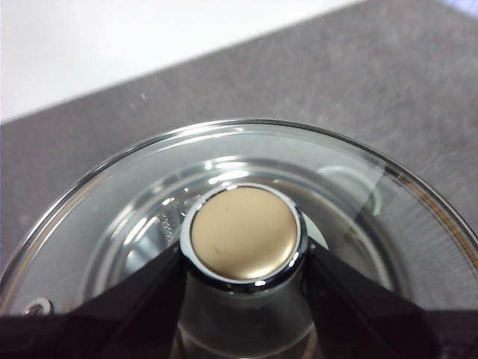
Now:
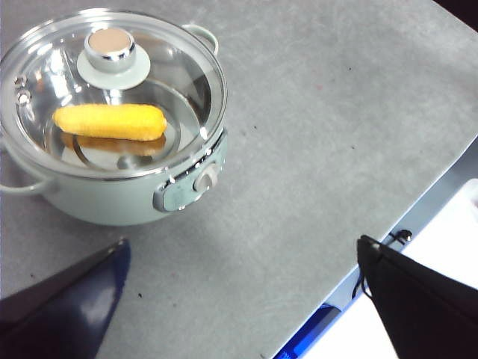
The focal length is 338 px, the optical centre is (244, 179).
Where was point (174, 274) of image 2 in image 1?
out of view
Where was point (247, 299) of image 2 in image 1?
out of view
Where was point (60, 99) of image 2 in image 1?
hidden
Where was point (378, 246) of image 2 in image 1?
on the gripper
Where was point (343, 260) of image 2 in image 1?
out of view
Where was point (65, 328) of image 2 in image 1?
on the gripper
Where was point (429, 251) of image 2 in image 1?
out of view
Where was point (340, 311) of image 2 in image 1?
out of view
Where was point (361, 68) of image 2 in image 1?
out of view
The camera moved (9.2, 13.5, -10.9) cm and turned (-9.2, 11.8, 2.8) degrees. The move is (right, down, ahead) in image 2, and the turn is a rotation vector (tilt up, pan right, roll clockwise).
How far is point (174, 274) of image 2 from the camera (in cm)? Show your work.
Same point in image 1: out of view, so can't triangulate
Depth: about 42.1 cm
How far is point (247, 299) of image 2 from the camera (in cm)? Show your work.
Same point in image 1: out of view, so can't triangulate
Depth: about 42.0 cm
